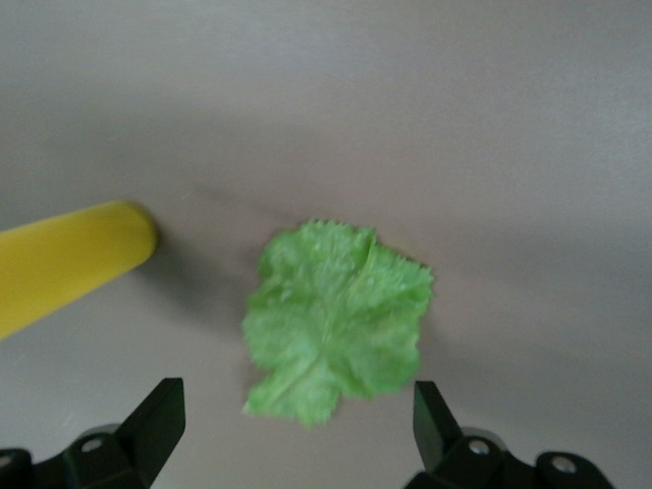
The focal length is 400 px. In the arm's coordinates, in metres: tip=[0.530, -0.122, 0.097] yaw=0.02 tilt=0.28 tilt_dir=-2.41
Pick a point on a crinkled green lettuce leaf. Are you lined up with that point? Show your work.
Crinkled green lettuce leaf: pixel (338, 305)
Spot straight below the gripper: (340, 298)
Gap right in the picture: about -0.001 m
Gap up in the picture: about -0.004 m
Picture right, in the arm's axes = (cos(yaw), sin(yaw)) = (cos(0.02), sin(0.02)) = (1.000, 0.020)
Picture up, in the arm's axes = (-sin(yaw), cos(yaw)) = (-0.020, 1.000)
Move = gap right * picture right + gap up * picture up = -0.001 * (1.000, 0.020) + (-0.004) * (-0.020, 1.000) = (-0.001, -0.004) m
Goal = tip + move = (0.530, -0.122) + (-0.001, -0.004) = (0.529, -0.126) m
Distance to move = sqrt((-0.001)^2 + (-0.004)^2) = 0.004 m
Lined up (within 0.02 m)? 0.004 < 0.02, so yes
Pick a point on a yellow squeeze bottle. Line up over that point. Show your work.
Yellow squeeze bottle: pixel (55, 259)
Spot straight below the gripper: (340, 298)
Gap right in the picture: about -0.135 m
Gap up in the picture: about 0.042 m
Picture right, in the arm's axes = (cos(yaw), sin(yaw)) = (cos(0.02), sin(0.02)) = (1.000, 0.020)
Picture up, in the arm's axes = (-sin(yaw), cos(yaw)) = (-0.020, 1.000)
Move = gap right * picture right + gap up * picture up = -0.135 * (1.000, 0.020) + 0.042 * (-0.020, 1.000) = (-0.136, 0.039) m
Goal = tip + move = (0.530, -0.122) + (-0.136, 0.039) = (0.394, -0.083) m
Distance to move = sqrt((-0.136)^2 + 0.039^2) = 0.141 m
Already lined up (within 0.02 m)? 0.141 >= 0.02, so no
